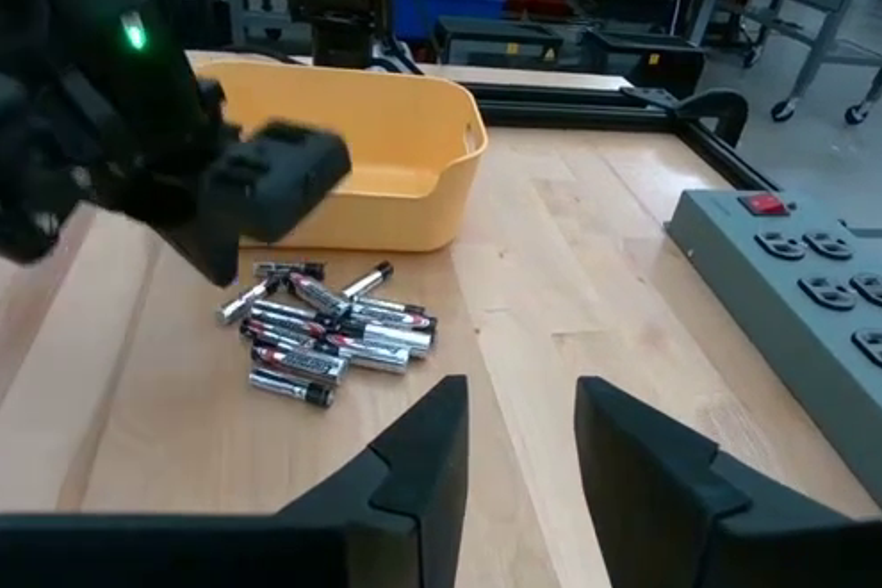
Operator: How far above or below the gripper's pointing line does the yellow plastic tray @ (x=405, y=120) sit in the in-hand camera? A rough figure will do.
Robot: Up 1 inch
Operator: Would the yellow plastic tray remain out ahead of the end effector after it moves 32 inches forward? Answer yes or no.
Robot: No
